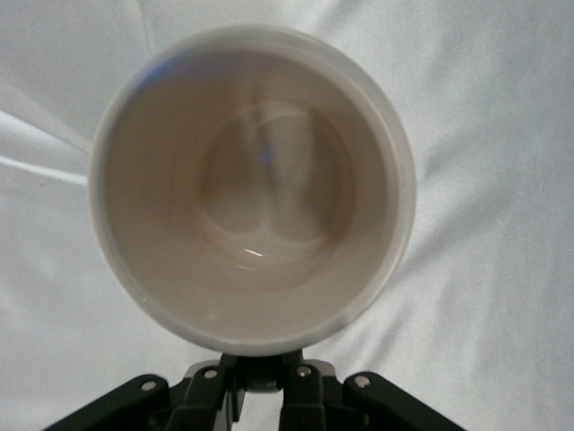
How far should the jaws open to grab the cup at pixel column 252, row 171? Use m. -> Maybe 0.104 metres.
